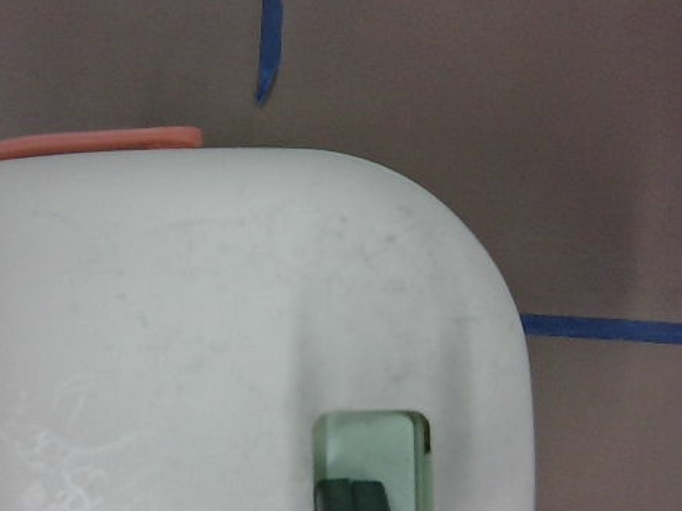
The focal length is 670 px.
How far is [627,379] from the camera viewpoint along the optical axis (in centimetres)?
32.9

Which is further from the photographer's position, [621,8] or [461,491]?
[621,8]

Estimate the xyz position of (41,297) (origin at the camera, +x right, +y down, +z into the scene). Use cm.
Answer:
(-7.8, 1.1, 17.1)

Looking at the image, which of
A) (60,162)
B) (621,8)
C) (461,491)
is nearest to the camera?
(461,491)

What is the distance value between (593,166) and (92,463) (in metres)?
0.255

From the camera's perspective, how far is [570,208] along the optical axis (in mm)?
324

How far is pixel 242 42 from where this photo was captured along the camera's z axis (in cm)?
32.6

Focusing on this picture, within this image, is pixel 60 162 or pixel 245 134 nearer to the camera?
pixel 60 162

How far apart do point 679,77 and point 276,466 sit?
0.263 metres

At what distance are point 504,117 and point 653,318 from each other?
0.119 metres

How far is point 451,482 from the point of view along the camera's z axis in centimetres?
16.9

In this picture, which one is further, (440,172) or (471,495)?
(440,172)

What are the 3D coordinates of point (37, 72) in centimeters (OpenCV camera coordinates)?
(-15.2, -9.2, 33.1)

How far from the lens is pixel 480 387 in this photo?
0.567 feet

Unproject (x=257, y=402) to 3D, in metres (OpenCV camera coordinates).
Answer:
(-0.022, 0.038, 0.172)

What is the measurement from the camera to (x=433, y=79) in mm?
323

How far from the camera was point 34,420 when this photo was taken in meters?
0.172

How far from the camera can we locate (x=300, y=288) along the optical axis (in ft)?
0.556

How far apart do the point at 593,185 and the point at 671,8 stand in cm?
8.6

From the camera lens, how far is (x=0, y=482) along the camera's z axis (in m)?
0.172

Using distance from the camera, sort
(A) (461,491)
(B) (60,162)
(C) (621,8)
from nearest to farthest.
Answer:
(A) (461,491) → (B) (60,162) → (C) (621,8)

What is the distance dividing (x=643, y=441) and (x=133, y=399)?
0.855ft

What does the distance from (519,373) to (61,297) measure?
120 millimetres
